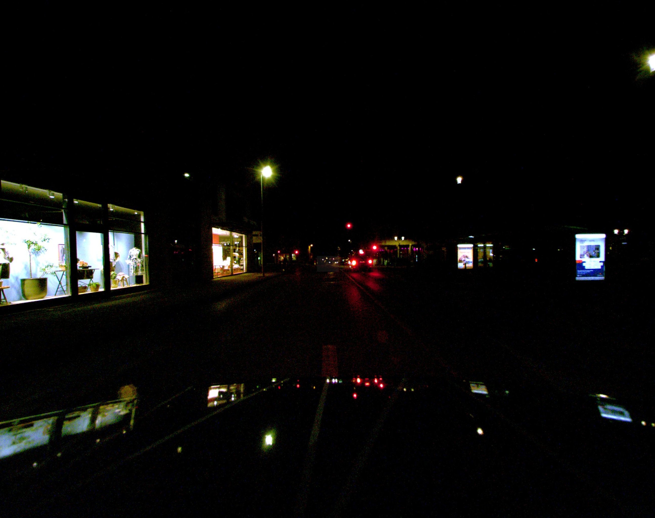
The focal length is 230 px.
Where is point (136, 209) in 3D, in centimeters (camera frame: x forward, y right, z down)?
(972, -811, -222)

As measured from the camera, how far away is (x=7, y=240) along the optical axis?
6.45 m

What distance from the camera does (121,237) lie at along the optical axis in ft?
32.6

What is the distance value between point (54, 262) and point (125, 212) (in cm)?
334

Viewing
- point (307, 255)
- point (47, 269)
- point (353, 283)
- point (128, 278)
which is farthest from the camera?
point (307, 255)

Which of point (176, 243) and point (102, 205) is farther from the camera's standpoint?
point (176, 243)

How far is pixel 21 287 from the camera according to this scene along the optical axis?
254 inches

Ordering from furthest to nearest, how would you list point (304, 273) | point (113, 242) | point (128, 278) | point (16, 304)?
point (304, 273) → point (128, 278) → point (113, 242) → point (16, 304)

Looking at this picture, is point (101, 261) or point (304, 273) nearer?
point (101, 261)

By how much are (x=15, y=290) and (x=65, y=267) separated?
3.85ft

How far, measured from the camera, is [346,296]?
9.50 metres

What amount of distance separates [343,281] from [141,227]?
11.0m

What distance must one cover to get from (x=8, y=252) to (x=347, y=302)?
998 centimetres

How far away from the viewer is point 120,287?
981 cm

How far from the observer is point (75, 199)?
24.4ft

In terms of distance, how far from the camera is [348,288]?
11758 mm

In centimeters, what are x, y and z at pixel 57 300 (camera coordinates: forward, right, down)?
(730, -860, 123)

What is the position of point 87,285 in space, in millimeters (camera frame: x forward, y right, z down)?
(8514, -8948, 903)

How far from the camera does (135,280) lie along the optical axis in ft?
35.6

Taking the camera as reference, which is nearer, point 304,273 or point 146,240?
point 146,240

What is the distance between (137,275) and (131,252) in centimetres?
100

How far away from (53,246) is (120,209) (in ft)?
7.51

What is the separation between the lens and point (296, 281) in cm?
1639
